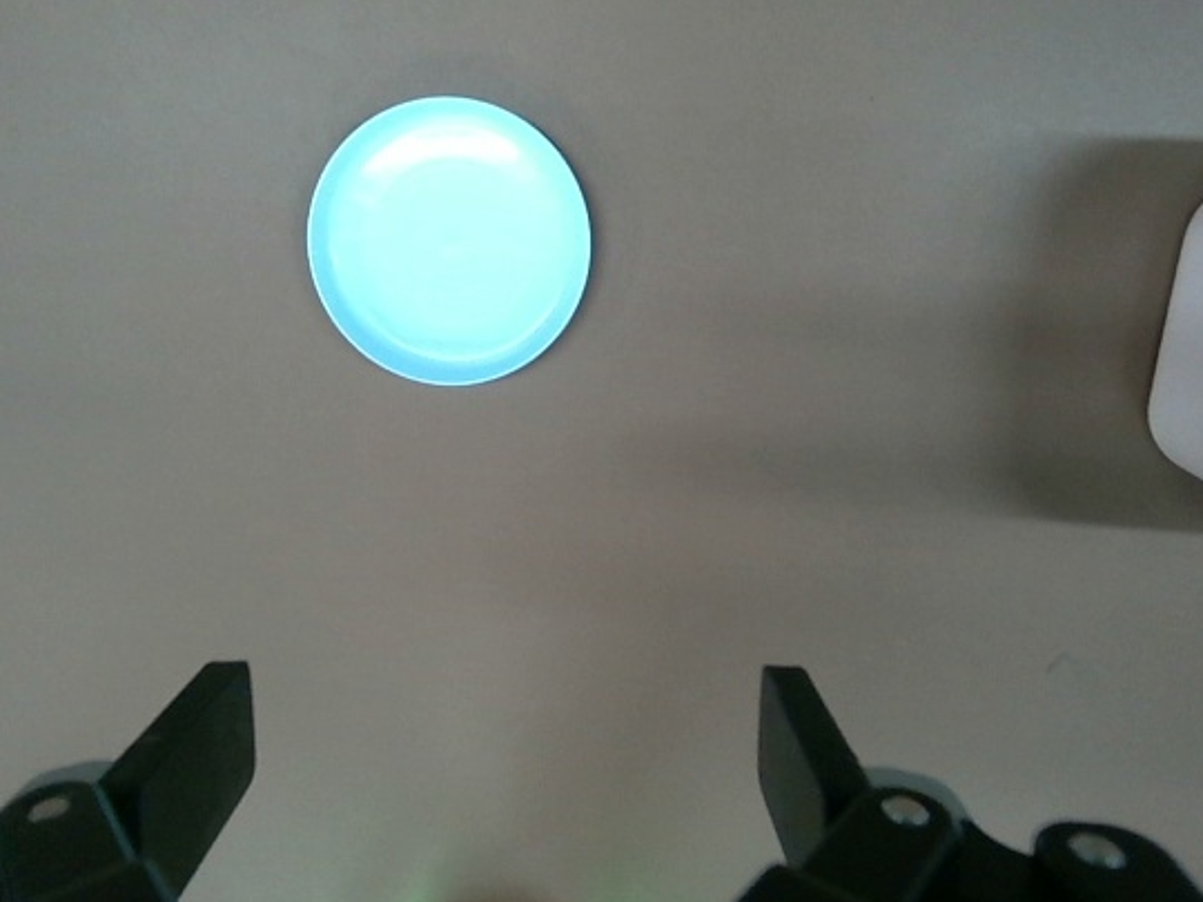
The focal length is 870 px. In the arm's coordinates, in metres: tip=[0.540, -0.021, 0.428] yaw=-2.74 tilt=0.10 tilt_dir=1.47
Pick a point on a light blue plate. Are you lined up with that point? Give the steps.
Light blue plate: at (451, 232)
Where the gripper would land: (576, 366)
Offset right in the image ≈ -0.082 m
Offset up in the image ≈ 0.091 m
Image right, in the arm's axes = (cos(yaw), sin(yaw)) = (cos(-2.74), sin(-2.74)) = (-0.920, -0.391)
Image up, in the arm's axes = (-sin(yaw), cos(yaw)) = (0.391, -0.920)
Move = offset right × image right + offset up × image up = -0.082 × (-0.920, -0.391) + 0.091 × (0.391, -0.920) = (0.111, -0.052) m
Goal = tip + move = (0.540, -0.021) + (0.111, -0.052) = (0.651, -0.073) m
Length of the move = √(0.111² + (-0.052)²) = 0.123 m
Lined up (within 0.02 m)? 0.123 ≥ 0.02, so no
